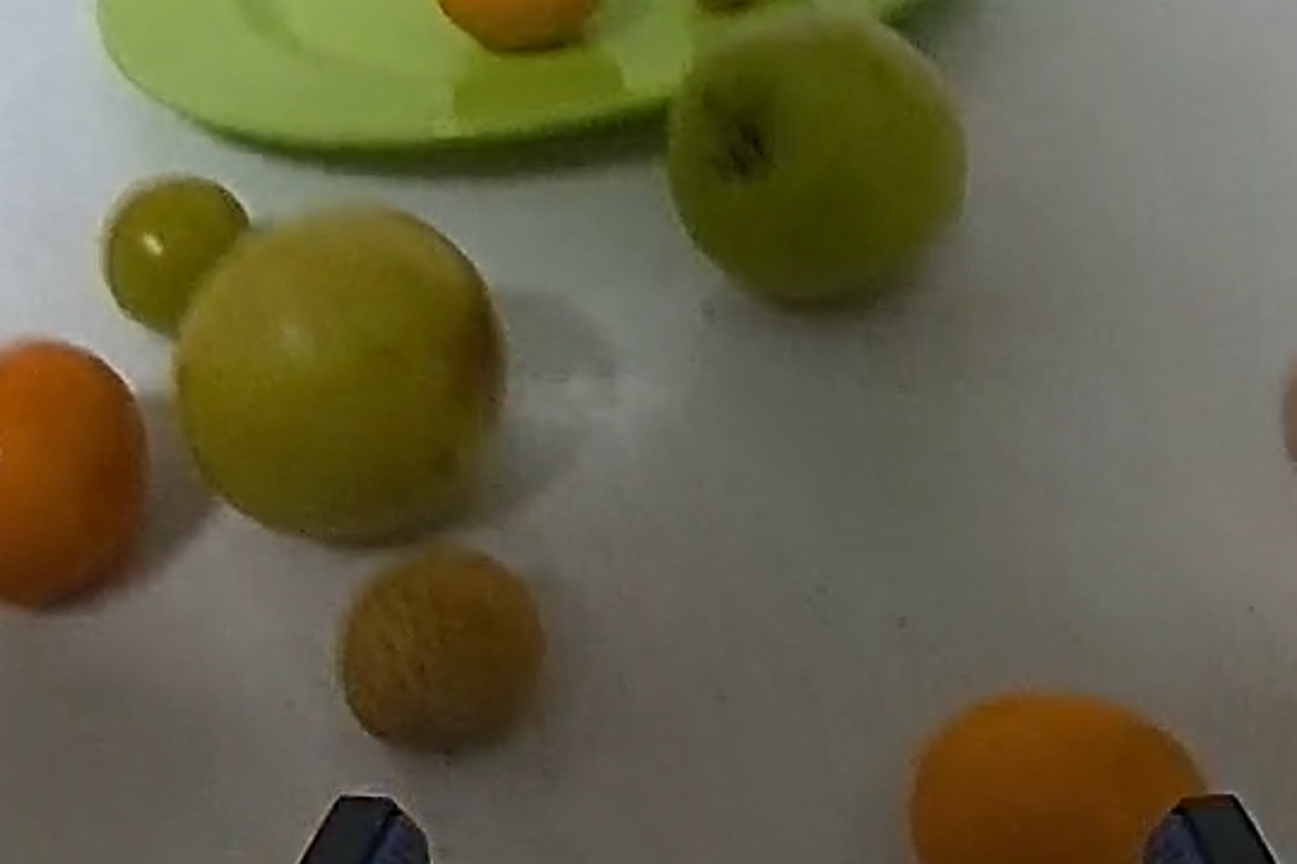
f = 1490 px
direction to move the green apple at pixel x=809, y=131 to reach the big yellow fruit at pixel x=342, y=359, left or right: left
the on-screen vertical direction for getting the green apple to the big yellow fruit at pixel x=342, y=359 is down
